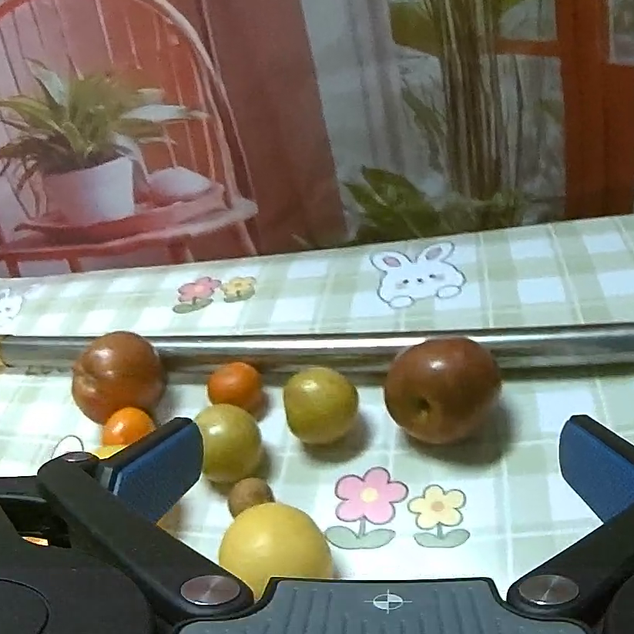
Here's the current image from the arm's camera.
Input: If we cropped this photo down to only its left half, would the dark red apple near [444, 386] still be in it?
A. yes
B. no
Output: B. no
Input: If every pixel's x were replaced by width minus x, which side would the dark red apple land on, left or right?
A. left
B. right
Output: A. left
